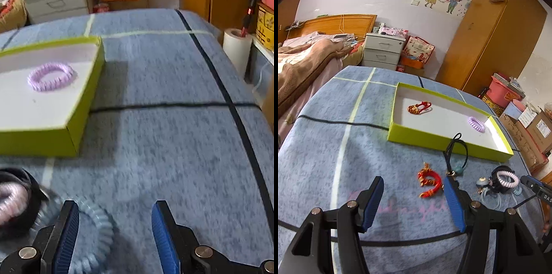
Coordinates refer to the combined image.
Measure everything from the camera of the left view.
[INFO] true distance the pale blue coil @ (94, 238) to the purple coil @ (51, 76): 8 inches
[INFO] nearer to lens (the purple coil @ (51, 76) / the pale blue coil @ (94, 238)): the pale blue coil
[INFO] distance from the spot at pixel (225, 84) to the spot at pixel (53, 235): 8 inches
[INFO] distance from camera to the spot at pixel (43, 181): 6 inches
